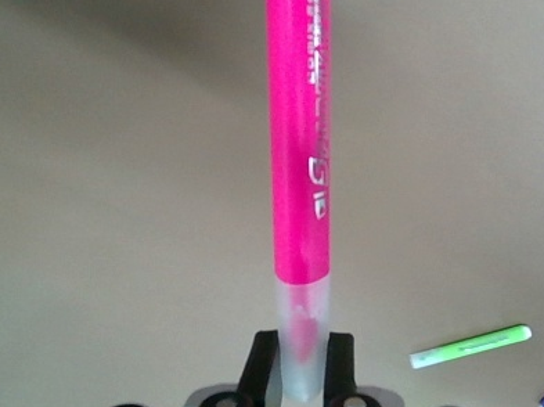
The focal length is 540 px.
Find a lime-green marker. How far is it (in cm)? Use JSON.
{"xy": [518, 334], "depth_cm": 57.2}
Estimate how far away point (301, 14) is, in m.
0.121
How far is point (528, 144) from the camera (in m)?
0.395
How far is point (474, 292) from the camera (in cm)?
52.1
